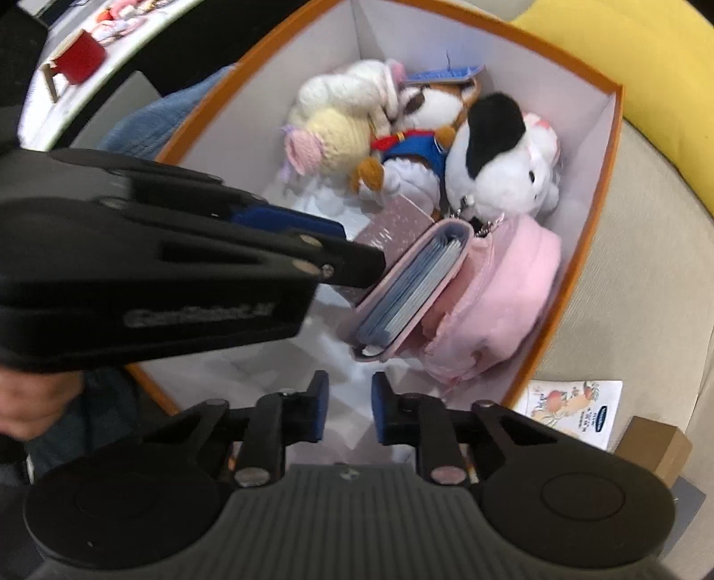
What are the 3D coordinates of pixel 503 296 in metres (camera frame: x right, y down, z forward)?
(0.058, -0.003, 0.127)

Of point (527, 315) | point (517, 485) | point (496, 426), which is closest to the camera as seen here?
point (517, 485)

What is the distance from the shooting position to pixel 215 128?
0.176m

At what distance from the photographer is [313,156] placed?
7.60 inches

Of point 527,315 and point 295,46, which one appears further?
point 295,46

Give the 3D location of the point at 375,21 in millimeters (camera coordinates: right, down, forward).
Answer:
(11, -210, 182)

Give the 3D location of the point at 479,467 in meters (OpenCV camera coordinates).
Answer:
(0.030, 0.041, 0.072)

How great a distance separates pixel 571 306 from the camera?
0.726 ft

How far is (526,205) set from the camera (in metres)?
0.168

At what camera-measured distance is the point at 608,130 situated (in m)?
0.139

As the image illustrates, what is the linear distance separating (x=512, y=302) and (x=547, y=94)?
16.1cm

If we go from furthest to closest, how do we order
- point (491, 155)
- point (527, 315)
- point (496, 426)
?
point (491, 155) > point (527, 315) > point (496, 426)

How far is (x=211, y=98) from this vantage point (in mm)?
161

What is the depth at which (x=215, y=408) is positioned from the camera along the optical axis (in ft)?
0.263

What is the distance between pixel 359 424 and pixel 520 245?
149mm

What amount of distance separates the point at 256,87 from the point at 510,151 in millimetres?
165

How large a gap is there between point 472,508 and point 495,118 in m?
0.184

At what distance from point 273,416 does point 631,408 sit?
288 millimetres

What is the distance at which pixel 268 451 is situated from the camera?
64 millimetres

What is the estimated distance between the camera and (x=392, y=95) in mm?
190

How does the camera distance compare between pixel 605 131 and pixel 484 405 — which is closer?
pixel 484 405

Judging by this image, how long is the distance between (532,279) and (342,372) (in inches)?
5.35

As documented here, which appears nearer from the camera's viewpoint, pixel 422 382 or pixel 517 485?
pixel 517 485
